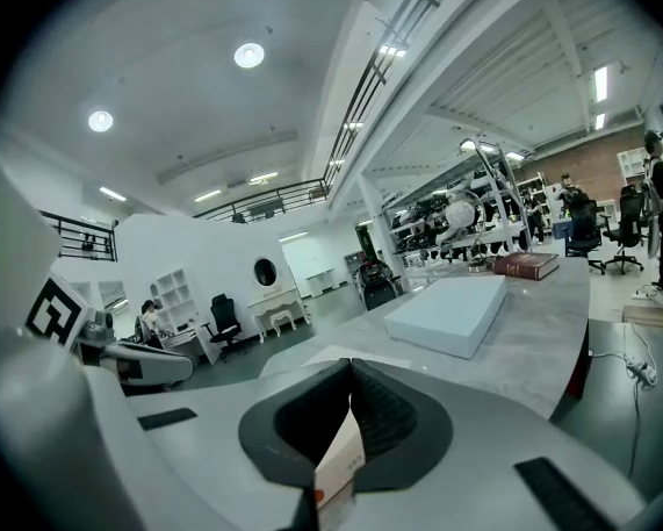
Please verify whether the lens is less than 12 feet from the spot at 202,382. Reply YES or NO.
YES

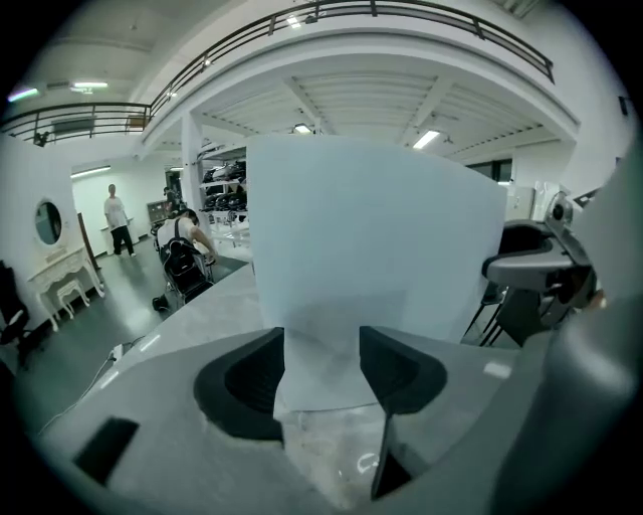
Please verify whether the lens is less than 8.4 feet from the spot at 191,248. Reply YES or NO.
YES

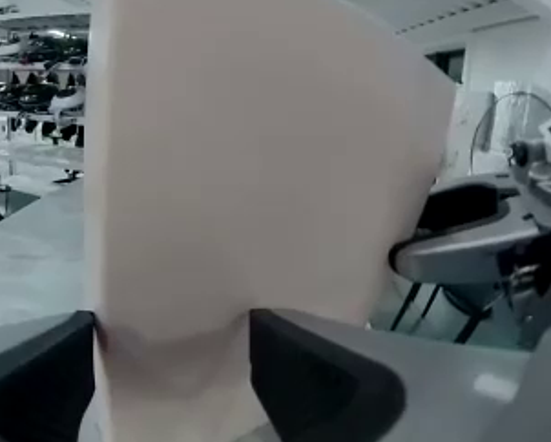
Please verify whether the lens is less than 15 feet from the spot at 51,154. Reply YES or NO.
YES

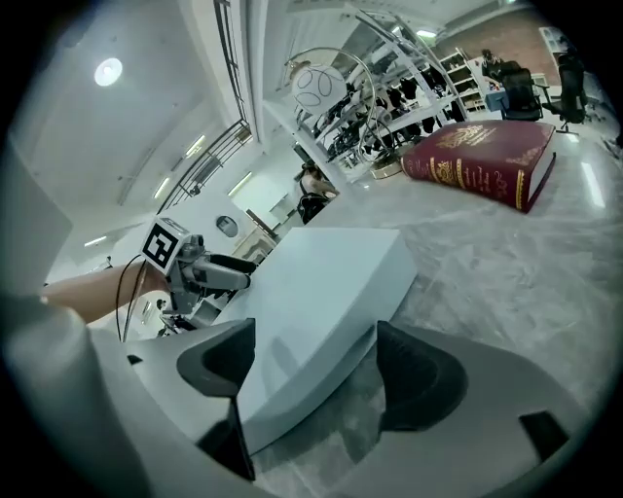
Please verify whether the lens is less than 0.5 feet from the spot at 361,346. Reply YES or NO.
YES

